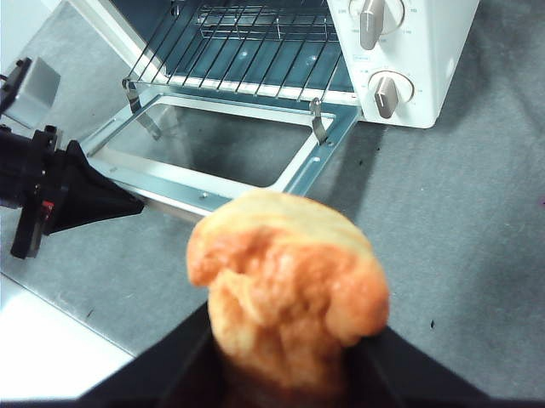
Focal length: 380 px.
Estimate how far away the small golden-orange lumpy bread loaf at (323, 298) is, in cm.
8.0
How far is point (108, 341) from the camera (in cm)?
39.6
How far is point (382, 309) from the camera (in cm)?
7.7
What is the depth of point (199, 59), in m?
0.492
